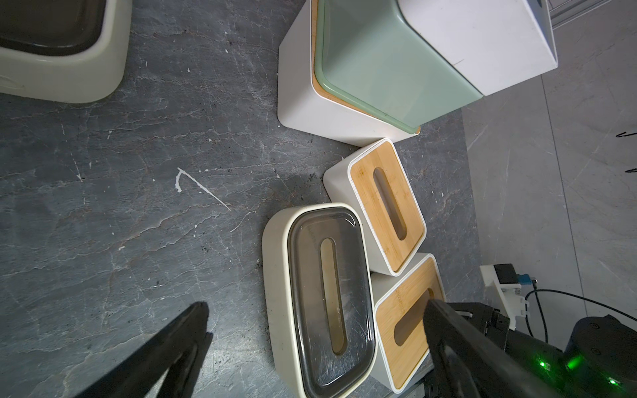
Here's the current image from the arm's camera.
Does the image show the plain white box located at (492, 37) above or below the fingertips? Above
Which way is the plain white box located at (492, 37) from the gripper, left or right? Right
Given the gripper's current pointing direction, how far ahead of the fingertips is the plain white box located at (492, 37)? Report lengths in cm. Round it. About 16 cm
